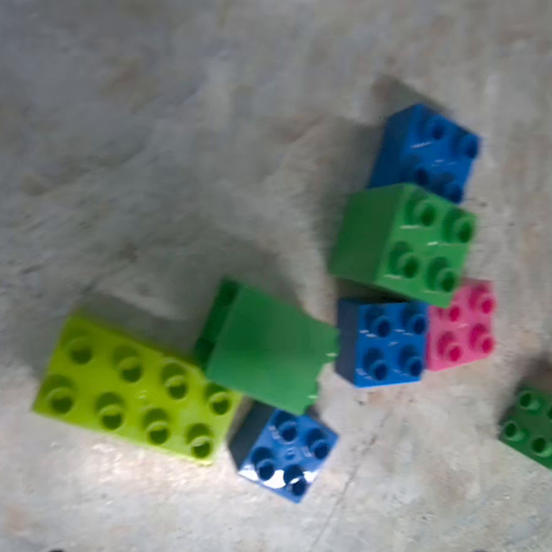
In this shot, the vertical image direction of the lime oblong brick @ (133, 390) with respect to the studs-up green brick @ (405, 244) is down.
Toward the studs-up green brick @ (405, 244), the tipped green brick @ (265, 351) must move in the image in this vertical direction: up.
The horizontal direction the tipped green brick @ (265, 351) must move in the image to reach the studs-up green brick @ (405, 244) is right.
